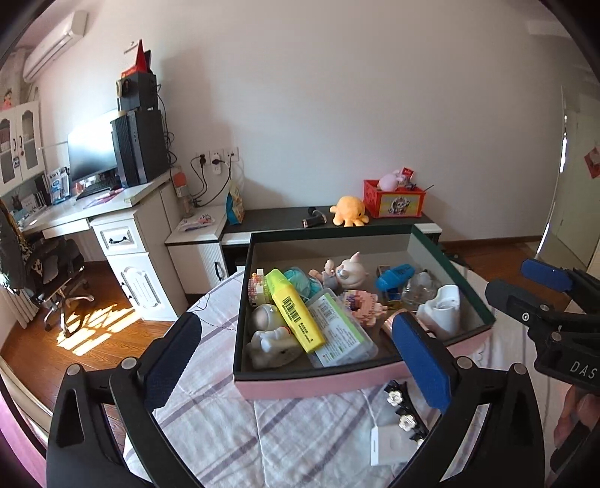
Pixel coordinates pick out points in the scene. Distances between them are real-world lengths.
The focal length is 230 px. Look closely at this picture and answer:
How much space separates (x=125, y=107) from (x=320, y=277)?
3.888 ft

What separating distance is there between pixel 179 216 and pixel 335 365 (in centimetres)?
123.2

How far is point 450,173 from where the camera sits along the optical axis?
4.258ft

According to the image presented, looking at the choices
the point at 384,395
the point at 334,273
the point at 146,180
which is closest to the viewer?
the point at 384,395

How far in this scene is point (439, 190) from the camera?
1367mm

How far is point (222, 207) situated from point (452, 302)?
1239mm

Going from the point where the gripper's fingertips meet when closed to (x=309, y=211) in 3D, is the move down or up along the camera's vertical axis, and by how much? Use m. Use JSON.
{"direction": "up", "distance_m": 0.231}

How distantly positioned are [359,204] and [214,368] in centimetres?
103.1

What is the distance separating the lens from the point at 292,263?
36.8cm

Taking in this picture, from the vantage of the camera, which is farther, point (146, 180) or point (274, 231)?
point (146, 180)

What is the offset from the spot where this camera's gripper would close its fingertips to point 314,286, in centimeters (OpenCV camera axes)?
(2.3, 1.0, 13.2)

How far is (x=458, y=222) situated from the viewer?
1.506 meters

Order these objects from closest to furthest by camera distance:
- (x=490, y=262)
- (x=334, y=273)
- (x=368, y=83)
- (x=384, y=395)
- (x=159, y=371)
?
(x=159, y=371)
(x=384, y=395)
(x=334, y=273)
(x=368, y=83)
(x=490, y=262)

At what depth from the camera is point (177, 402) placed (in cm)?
17.3

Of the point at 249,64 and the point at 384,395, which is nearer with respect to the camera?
the point at 384,395

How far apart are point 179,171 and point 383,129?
1.206 meters

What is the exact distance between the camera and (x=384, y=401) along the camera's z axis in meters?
0.176

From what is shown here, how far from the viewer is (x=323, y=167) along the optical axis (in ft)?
4.153

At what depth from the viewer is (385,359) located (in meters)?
0.167

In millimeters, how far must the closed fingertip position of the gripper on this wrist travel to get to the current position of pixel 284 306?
102

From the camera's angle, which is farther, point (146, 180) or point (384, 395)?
point (146, 180)

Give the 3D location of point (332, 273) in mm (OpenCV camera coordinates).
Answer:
(49, 34, 294)

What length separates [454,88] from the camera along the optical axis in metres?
0.983

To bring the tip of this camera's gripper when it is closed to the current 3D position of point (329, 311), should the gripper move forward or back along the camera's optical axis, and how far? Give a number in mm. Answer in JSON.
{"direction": "forward", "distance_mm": 92}

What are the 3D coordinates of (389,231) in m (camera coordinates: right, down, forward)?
(0.161, -0.026, 0.367)

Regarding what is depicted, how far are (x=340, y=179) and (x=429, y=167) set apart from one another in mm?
640

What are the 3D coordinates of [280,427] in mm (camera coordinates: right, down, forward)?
(-13, 164, 162)
